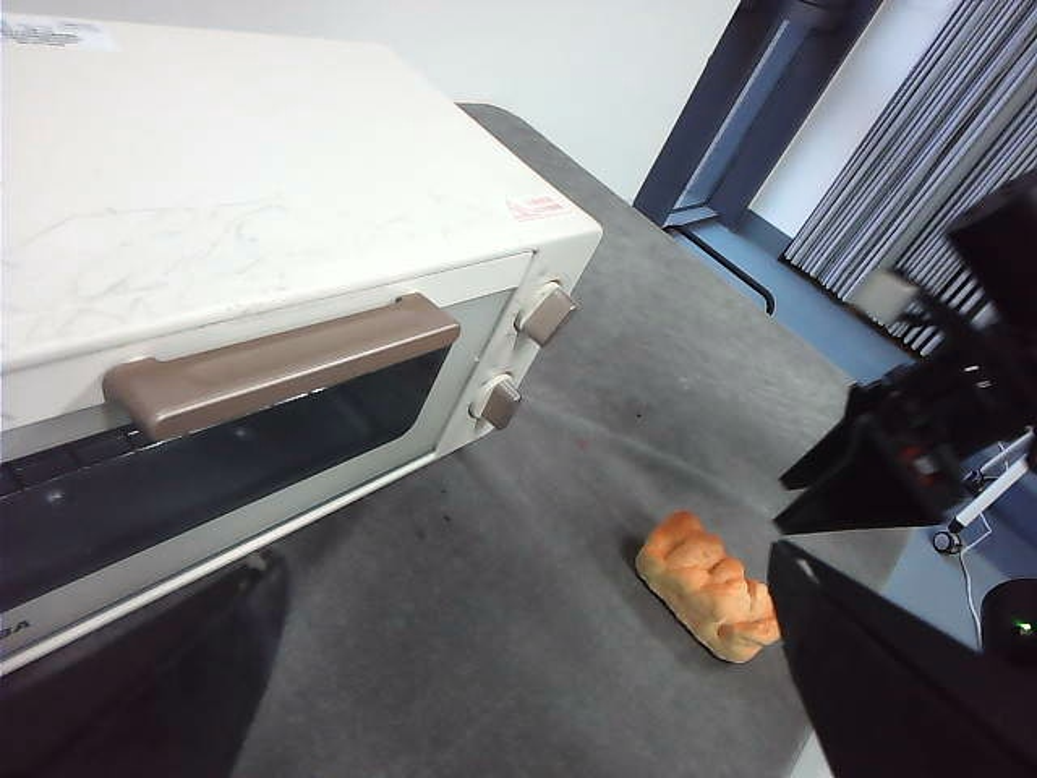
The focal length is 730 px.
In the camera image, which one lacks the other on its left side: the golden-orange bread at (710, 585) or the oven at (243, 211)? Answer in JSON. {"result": "the oven"}
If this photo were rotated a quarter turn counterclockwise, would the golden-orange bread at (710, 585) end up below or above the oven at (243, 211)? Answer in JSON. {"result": "above"}
